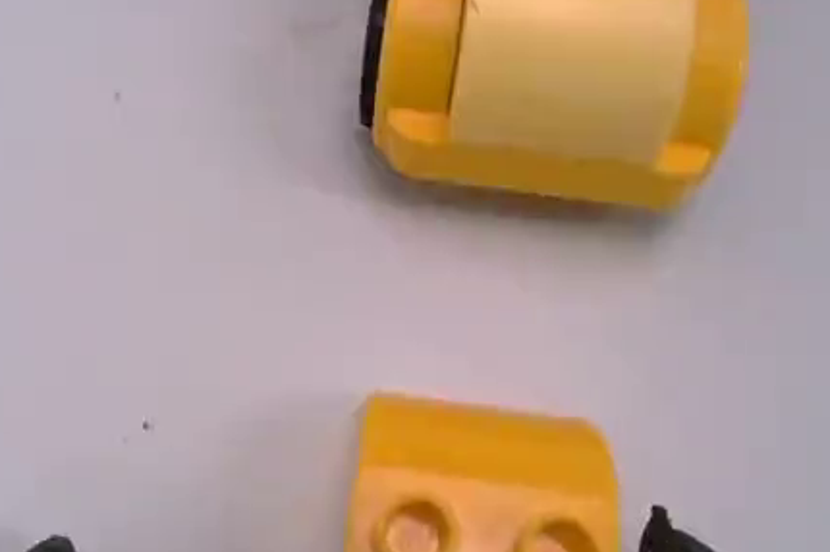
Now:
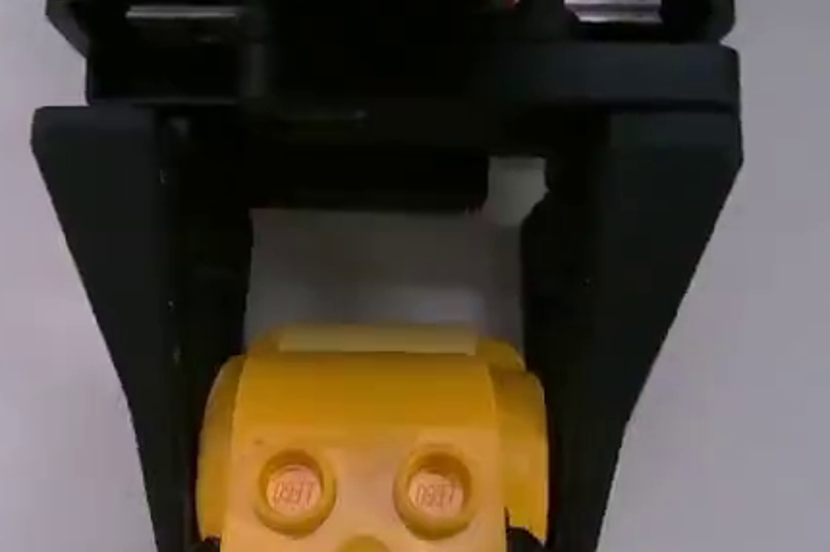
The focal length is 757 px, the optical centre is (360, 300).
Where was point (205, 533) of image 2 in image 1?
on the gripper
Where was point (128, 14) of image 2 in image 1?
out of view
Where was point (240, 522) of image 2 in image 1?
moved
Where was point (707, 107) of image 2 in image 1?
moved
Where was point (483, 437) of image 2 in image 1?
moved
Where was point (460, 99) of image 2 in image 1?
out of view
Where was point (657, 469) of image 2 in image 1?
[802, 11]
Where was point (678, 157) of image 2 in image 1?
out of view
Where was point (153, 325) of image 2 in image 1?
out of view
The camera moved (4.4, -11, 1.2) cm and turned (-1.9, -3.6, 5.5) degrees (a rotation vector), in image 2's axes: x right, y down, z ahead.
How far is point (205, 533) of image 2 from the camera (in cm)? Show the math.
In image 1: it moves with the camera, so can't triangulate
Depth by eye ~ 9.7 cm
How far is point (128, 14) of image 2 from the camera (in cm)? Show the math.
In image 1: out of view, so can't triangulate
Depth by eye ~ 11.0 cm
